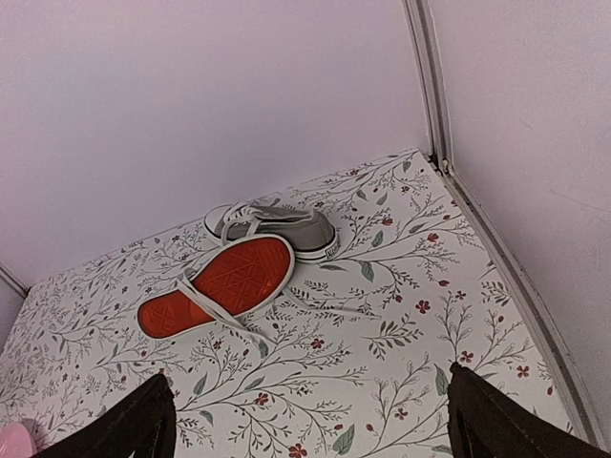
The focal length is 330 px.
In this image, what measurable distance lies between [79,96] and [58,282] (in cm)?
51.2

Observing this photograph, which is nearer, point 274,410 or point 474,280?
point 274,410

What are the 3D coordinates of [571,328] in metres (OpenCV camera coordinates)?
(0.265, 0.102, 0.240)

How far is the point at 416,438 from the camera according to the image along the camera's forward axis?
0.24 m

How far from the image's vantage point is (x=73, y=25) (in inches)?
14.14

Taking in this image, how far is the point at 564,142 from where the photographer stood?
0.688ft

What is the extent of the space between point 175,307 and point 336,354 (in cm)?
22.5

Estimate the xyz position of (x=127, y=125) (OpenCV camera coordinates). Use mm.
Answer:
(-315, -179, 494)

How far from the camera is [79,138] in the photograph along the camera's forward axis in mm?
493

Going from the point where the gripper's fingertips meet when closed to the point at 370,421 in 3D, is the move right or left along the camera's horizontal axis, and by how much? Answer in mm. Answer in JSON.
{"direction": "right", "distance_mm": 61}

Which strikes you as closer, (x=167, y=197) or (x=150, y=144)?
(x=150, y=144)

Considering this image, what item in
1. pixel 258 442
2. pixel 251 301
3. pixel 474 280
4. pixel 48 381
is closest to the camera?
pixel 258 442

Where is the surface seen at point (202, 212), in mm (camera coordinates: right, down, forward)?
(-209, -30, 632)

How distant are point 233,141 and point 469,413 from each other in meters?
0.53

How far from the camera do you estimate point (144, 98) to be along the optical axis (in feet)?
1.53

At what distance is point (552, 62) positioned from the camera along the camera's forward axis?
0.19 metres

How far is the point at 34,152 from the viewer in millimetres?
490

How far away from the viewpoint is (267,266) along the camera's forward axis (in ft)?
1.35

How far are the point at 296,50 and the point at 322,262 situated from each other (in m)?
0.32

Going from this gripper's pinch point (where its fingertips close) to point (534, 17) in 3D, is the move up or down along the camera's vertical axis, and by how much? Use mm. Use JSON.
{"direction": "up", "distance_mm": 224}

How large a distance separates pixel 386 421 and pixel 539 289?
0.729 feet

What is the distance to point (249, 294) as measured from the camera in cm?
40.8

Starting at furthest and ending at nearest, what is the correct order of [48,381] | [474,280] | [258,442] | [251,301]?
[48,381] > [251,301] > [474,280] > [258,442]

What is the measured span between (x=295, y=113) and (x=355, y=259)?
10.23 inches

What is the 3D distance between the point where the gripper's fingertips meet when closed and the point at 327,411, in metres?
0.24

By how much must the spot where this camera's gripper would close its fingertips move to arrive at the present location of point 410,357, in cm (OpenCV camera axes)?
(10.5, 8.3, 21.4)

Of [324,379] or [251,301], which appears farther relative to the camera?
[251,301]
